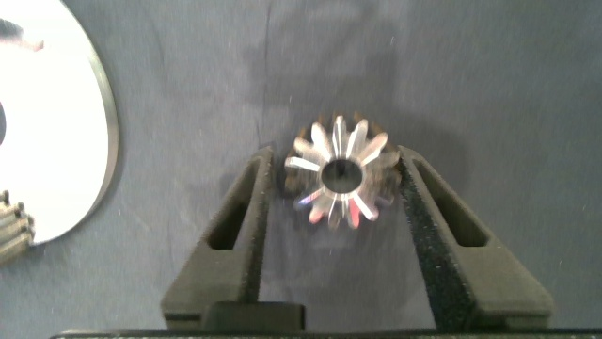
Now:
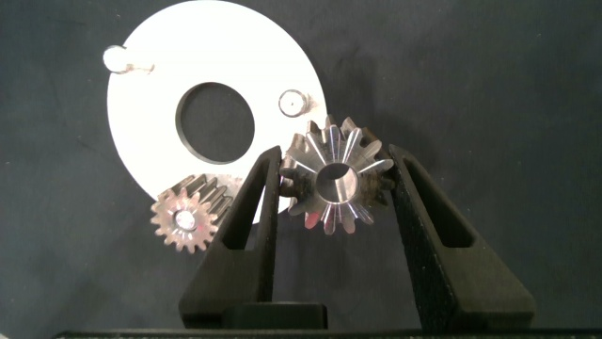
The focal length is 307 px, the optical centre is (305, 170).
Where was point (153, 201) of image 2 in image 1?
out of view
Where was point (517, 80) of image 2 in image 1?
out of view
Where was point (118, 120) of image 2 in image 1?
out of view
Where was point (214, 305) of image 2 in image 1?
on the gripper
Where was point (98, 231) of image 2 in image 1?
out of view
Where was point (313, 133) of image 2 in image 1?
moved
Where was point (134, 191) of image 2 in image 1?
out of view
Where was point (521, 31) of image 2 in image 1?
out of view
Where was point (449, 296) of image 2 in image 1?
on the gripper
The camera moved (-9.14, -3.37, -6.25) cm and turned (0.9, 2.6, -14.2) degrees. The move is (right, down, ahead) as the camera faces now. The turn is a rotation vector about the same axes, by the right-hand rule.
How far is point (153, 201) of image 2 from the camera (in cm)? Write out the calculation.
Match in image 1: out of view, so can't triangulate
Depth ≈ 21.3 cm
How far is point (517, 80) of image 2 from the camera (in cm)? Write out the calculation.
Match in image 1: out of view, so can't triangulate
Depth ≈ 17.0 cm
